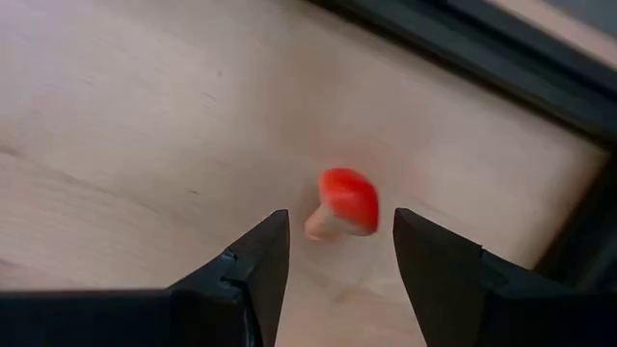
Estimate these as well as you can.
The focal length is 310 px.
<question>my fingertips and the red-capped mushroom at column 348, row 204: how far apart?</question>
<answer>roughly 16 millimeters</answer>
